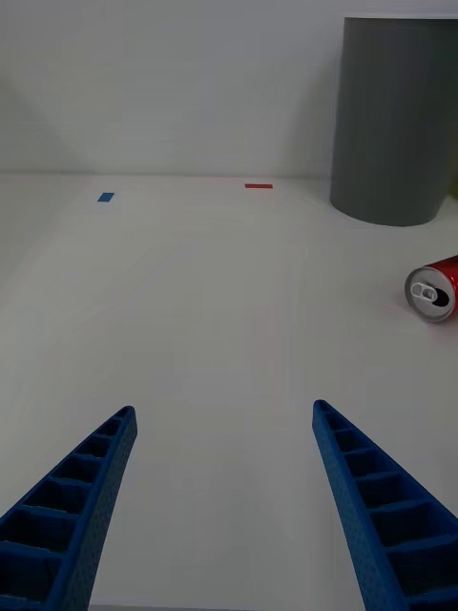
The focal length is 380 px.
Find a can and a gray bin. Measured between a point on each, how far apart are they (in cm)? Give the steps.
Can: pixel (433, 289), depth ≈ 34.1 cm
Gray bin: pixel (393, 119), depth ≈ 43.2 cm
Gap in the image plane ≈ 20.2 cm
Depth gap = 43.2 − 34.1 = 9.1 cm
Straight-line distance = √(gap in the image plane² + depth gap²) = √(20.2² + 9.1²) = 22.2 cm
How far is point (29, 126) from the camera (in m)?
0.614
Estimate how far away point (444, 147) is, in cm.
44.3
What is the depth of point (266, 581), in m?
0.191
